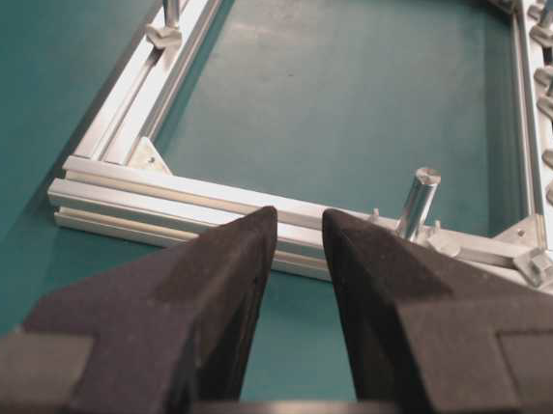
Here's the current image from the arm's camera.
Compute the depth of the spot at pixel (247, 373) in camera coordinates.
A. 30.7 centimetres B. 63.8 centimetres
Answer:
A.
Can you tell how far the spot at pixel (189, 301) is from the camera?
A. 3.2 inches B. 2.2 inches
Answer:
A.
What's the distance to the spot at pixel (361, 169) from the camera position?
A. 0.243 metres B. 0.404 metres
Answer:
B.
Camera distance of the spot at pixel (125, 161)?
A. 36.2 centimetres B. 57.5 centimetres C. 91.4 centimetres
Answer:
A.
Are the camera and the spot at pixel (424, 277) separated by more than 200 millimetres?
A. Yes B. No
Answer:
B.
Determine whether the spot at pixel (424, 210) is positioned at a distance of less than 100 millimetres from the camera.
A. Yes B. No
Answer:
B.
